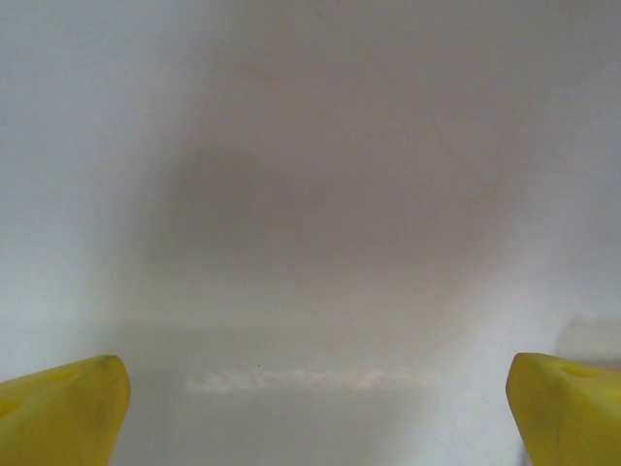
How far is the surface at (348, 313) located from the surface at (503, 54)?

about 119 millimetres

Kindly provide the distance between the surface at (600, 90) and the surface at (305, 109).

about 132 millimetres

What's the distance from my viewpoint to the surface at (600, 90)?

about 164 millimetres

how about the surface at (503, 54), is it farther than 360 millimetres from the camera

no

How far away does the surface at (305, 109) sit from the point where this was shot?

about 133 millimetres

